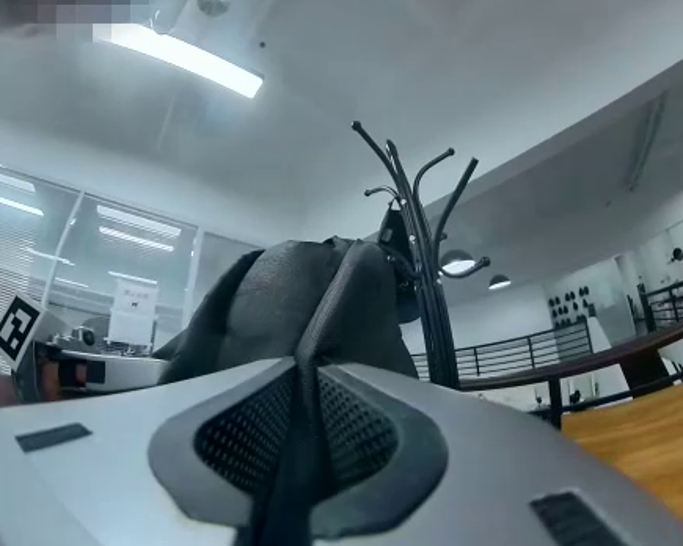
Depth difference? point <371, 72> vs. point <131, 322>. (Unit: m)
0.53
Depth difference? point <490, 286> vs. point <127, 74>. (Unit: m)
3.83
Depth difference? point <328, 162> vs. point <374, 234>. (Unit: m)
0.67
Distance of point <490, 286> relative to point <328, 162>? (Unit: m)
4.47
